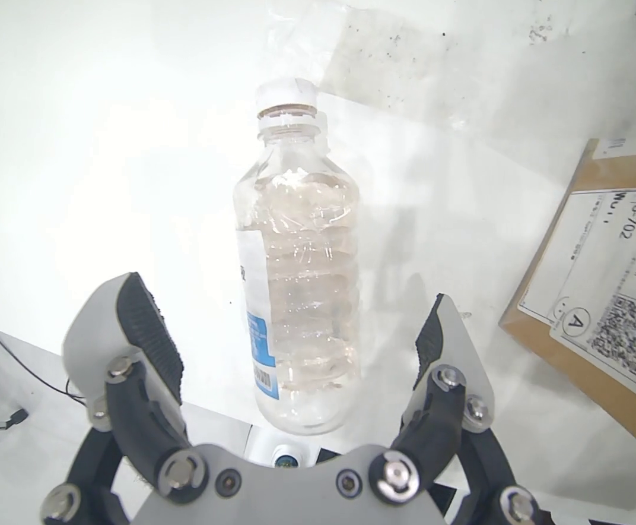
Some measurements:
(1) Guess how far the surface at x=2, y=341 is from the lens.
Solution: ~34.9 in
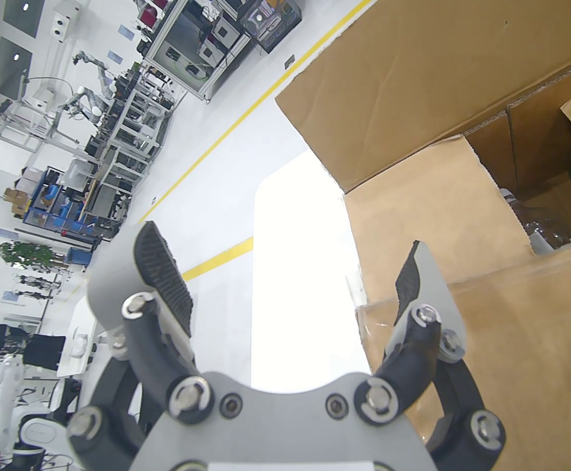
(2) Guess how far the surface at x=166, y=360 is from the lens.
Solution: ~2.8 in
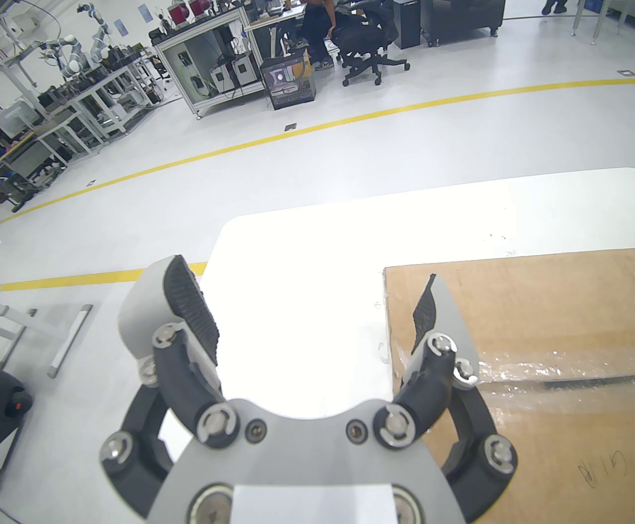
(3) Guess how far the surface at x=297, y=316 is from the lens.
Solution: ~17.4 in
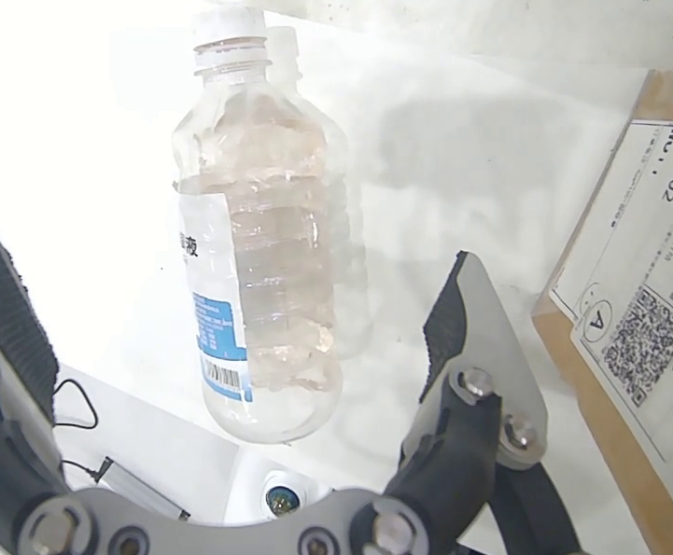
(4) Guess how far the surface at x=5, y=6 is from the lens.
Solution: ~7.6 in
